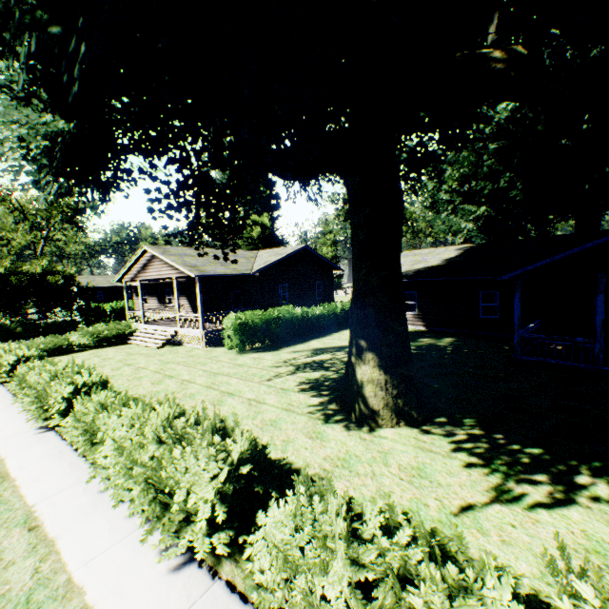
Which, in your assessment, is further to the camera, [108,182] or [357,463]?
[108,182]

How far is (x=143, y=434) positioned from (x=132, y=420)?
20.4 inches

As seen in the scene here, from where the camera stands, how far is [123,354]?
59.9ft

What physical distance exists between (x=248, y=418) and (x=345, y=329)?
1469cm

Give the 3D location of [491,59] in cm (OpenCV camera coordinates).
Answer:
(372, -487, 605)

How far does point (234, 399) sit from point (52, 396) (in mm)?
5395

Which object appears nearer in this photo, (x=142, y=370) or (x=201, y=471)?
(x=201, y=471)

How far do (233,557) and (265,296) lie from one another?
18841 millimetres

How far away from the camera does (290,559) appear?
3.77 metres

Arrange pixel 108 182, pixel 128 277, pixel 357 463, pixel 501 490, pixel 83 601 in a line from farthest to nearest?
pixel 128 277 → pixel 108 182 → pixel 357 463 → pixel 501 490 → pixel 83 601

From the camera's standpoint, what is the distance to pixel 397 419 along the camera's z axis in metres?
7.89

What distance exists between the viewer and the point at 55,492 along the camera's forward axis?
5898 millimetres

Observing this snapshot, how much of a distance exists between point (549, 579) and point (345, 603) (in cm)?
280

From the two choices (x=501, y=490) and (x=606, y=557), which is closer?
(x=606, y=557)

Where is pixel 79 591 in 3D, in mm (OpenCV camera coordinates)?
(-2906, 3704, 3932)

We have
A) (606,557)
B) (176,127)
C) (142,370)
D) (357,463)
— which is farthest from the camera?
(142,370)

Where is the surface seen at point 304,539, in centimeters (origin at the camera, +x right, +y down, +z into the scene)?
(1, 287, 372)

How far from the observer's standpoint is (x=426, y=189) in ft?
120

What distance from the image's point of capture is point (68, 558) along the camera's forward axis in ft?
14.5

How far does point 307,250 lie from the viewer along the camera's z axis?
87.5 feet

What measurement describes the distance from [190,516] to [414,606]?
11.1 ft

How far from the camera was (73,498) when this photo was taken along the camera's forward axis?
571 centimetres

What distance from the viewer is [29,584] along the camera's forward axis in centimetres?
405
